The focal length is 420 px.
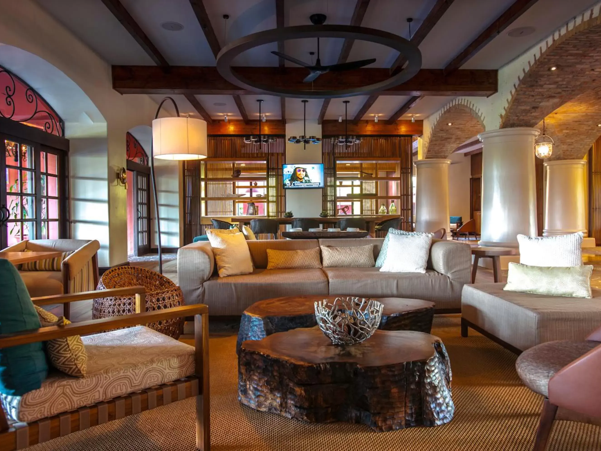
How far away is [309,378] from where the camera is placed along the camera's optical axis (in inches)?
74.1

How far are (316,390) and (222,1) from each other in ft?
14.1

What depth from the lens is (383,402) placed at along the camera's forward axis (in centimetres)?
187

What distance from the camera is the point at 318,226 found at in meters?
9.13

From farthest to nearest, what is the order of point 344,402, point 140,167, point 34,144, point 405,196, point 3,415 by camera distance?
point 405,196, point 140,167, point 34,144, point 344,402, point 3,415

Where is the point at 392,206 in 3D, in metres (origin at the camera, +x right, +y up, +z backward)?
(2.38, 0.49, -10.78)

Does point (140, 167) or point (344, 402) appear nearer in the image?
point (344, 402)

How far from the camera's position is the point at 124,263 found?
7.19 metres

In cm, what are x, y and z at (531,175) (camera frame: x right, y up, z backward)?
(375, 82, -669)

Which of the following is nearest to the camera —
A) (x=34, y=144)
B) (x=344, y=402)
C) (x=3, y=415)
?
(x=3, y=415)

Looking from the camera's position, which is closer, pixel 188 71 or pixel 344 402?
pixel 344 402

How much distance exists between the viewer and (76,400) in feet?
4.70

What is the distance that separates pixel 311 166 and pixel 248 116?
1968mm

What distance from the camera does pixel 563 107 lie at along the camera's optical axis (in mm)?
8166

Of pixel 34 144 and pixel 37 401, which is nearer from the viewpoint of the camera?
pixel 37 401

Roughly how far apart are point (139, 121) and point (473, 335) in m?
6.93

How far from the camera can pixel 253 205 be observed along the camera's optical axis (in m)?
9.91

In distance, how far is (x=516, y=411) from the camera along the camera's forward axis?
2078 millimetres

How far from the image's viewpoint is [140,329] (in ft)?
6.81

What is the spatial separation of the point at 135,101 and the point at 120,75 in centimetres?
116

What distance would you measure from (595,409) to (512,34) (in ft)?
17.4

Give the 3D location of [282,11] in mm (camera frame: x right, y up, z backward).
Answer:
(-194, 2370, -4650)

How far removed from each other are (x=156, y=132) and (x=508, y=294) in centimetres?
323
